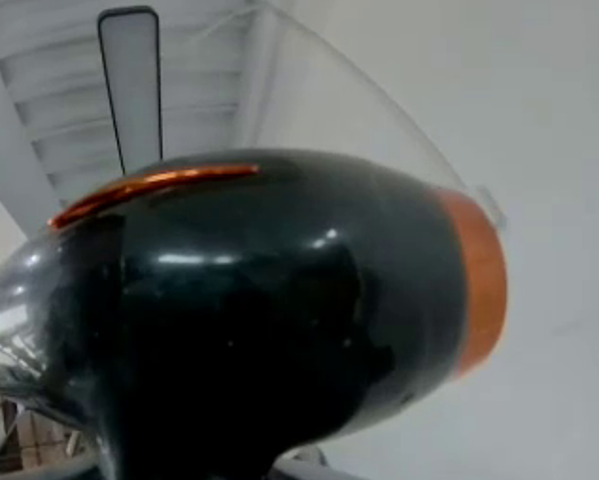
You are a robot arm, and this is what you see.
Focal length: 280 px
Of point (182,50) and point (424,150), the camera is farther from point (182,50).
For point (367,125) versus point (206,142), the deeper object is point (206,142).
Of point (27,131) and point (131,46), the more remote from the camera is point (27,131).
